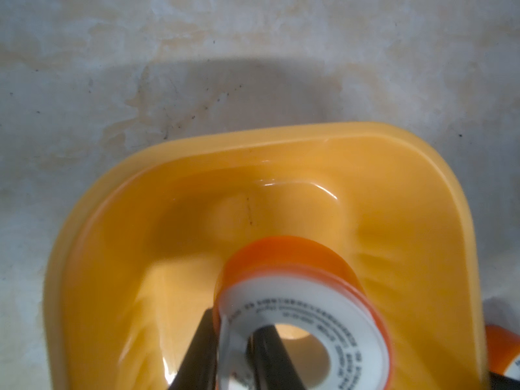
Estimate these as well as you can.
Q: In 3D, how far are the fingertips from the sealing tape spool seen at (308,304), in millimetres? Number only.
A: 37
